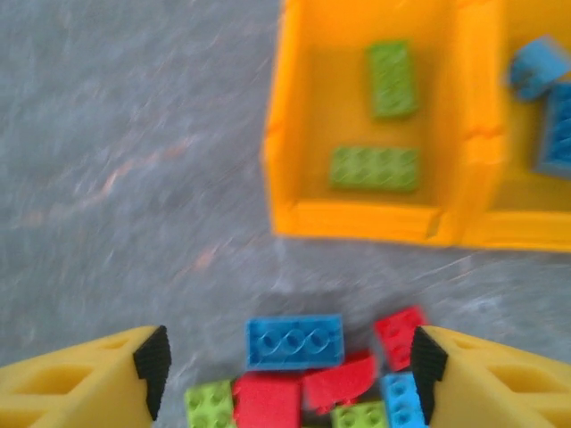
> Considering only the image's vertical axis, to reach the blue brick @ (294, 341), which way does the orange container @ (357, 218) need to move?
down
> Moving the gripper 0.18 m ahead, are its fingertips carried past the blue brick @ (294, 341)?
yes
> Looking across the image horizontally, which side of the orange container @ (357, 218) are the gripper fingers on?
left
